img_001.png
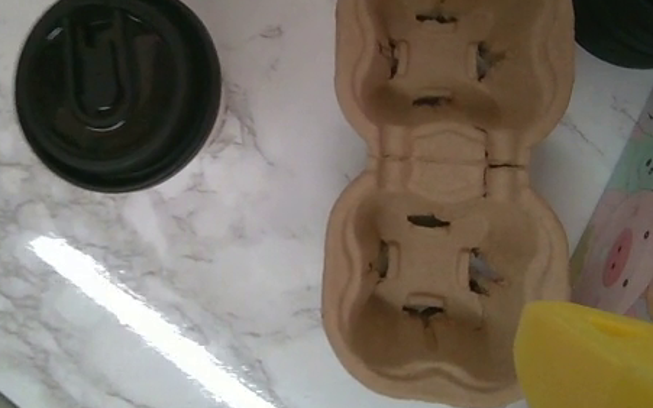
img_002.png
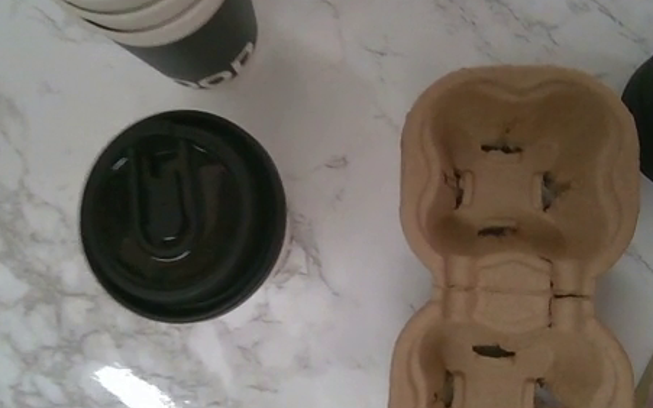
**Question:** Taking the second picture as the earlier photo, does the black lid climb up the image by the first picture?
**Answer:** yes

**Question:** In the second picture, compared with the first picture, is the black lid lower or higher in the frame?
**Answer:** lower

